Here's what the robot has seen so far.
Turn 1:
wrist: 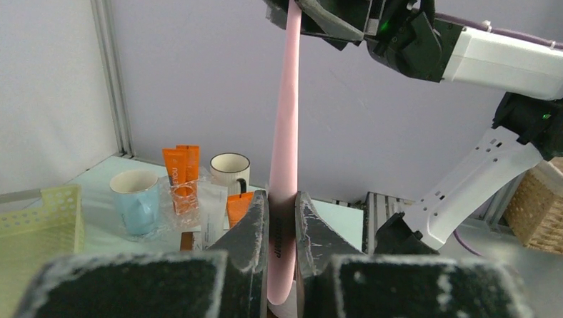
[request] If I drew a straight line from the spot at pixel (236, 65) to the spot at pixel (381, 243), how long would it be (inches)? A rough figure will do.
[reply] 21 inches
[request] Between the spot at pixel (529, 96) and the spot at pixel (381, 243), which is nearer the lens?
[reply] the spot at pixel (529, 96)
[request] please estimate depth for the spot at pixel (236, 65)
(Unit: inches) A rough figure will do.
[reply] 30 inches
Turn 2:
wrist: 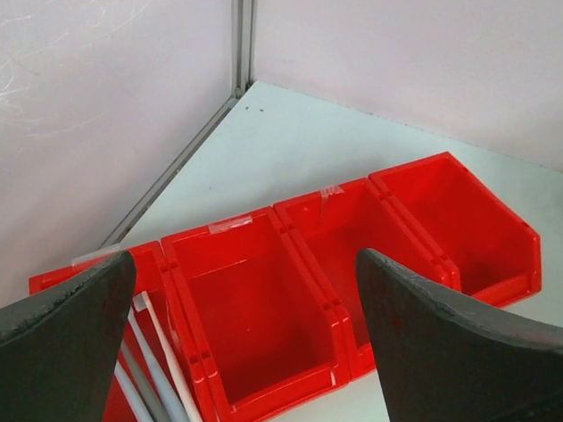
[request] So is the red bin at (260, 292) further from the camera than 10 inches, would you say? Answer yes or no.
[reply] yes
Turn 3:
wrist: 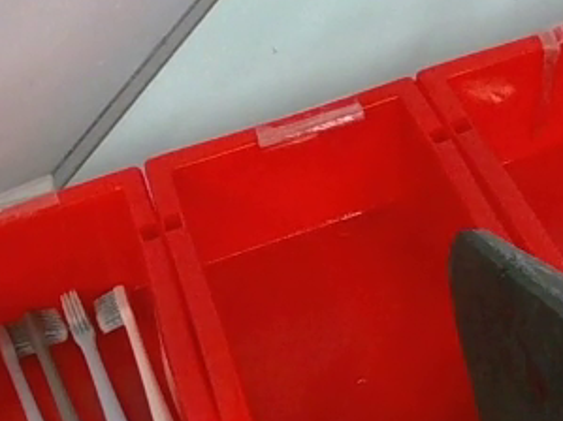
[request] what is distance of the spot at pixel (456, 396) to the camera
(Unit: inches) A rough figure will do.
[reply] 14 inches
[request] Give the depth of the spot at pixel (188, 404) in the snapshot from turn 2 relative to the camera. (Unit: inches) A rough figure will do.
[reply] 12 inches
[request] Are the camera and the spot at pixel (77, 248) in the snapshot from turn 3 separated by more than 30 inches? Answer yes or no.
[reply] no
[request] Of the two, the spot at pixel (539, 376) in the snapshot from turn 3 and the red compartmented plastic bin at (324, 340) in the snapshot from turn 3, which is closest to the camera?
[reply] the spot at pixel (539, 376) in the snapshot from turn 3
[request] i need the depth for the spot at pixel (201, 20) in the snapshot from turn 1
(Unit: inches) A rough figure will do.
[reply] 29 inches
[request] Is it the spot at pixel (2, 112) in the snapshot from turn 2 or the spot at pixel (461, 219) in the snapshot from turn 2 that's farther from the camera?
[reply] the spot at pixel (461, 219) in the snapshot from turn 2
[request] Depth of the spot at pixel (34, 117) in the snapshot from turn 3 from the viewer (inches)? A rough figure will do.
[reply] 18 inches
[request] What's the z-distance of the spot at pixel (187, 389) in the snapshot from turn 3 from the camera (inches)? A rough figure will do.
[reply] 11 inches
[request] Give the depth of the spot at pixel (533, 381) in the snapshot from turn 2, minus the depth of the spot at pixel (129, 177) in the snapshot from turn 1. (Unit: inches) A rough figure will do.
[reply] -22 inches
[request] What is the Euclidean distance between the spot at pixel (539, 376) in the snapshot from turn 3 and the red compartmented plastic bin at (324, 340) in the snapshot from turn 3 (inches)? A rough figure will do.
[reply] 10 inches
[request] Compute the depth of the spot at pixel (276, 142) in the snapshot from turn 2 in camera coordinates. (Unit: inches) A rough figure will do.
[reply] 23 inches
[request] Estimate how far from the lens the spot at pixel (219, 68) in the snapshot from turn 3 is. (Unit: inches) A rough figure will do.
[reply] 19 inches
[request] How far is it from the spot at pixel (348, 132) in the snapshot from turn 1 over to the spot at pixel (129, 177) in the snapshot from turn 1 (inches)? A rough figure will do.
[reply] 20 inches
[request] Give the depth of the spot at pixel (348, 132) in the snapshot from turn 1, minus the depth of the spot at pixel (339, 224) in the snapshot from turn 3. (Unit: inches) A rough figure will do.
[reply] 14 inches
